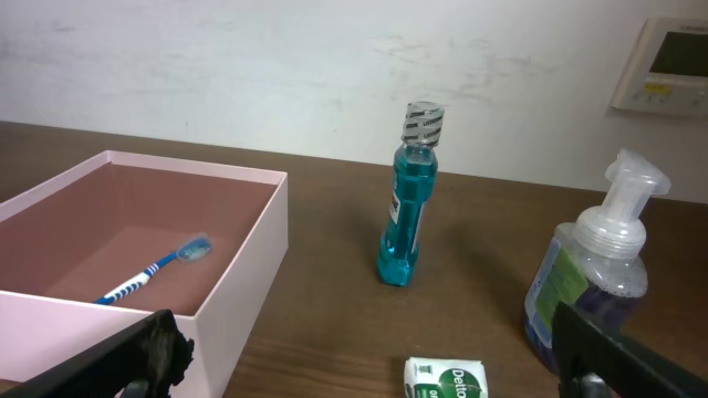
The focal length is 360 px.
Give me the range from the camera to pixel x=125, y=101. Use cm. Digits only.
62.4

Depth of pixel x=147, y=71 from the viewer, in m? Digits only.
0.594

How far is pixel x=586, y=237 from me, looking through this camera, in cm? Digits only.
26.0

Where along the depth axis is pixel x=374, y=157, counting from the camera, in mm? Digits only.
625

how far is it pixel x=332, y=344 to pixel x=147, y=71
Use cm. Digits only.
55.2

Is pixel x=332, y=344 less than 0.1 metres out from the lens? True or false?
False.

